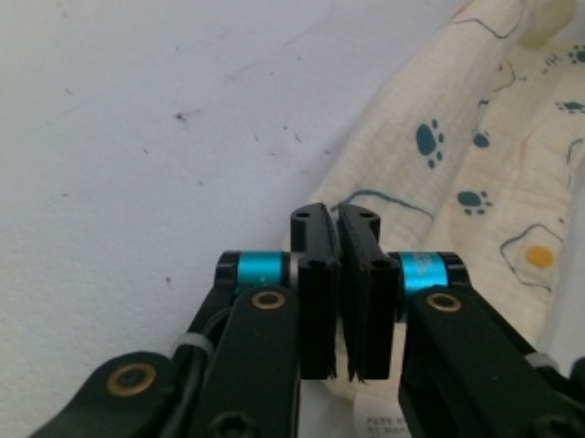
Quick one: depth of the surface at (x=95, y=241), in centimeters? around 15.2 centimeters
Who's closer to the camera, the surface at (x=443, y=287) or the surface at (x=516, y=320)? the surface at (x=443, y=287)
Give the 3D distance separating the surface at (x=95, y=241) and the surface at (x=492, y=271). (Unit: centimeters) around 16.2 centimeters
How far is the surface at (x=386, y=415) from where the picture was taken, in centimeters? around 11.5 centimeters
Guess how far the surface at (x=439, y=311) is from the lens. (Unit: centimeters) around 6.8 centimeters
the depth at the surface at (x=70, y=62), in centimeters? around 20.8 centimeters
